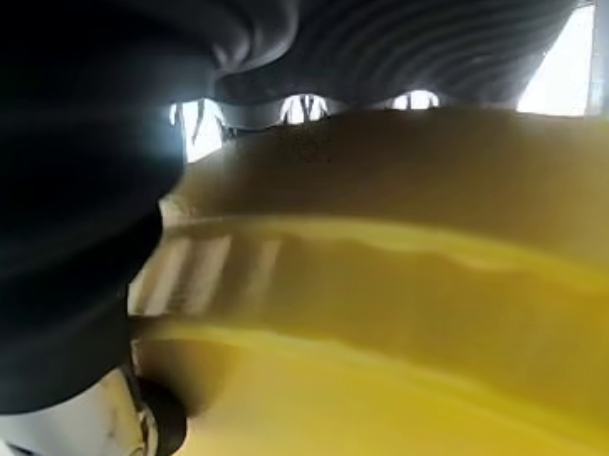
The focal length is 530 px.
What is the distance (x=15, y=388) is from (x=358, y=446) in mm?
59

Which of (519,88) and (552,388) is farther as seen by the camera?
(519,88)

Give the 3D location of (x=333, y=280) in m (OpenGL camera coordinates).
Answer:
(0.003, -0.007, -0.065)

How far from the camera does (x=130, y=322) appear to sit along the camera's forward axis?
81mm

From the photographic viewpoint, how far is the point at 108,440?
84 mm

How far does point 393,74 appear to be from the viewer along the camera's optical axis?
0.272ft

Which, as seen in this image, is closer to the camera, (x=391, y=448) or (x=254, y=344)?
(x=254, y=344)

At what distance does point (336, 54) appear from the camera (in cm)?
8.0

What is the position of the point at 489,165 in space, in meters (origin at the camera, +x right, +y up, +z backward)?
(0.023, 0.008, -0.069)

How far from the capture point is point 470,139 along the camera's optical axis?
2.87 inches

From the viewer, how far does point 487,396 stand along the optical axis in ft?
0.173

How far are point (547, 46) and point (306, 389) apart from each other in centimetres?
6.4

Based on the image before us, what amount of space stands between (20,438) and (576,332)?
0.253 ft

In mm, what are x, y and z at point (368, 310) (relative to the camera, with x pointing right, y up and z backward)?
(7, -10, -61)

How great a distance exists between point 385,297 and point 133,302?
0.140 ft

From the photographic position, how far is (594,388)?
0.167ft

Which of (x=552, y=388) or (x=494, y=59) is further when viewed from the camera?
(x=494, y=59)

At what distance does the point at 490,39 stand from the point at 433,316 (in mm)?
39

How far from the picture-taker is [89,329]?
68 millimetres

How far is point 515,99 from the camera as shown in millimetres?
93

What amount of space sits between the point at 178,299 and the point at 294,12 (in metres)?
0.040
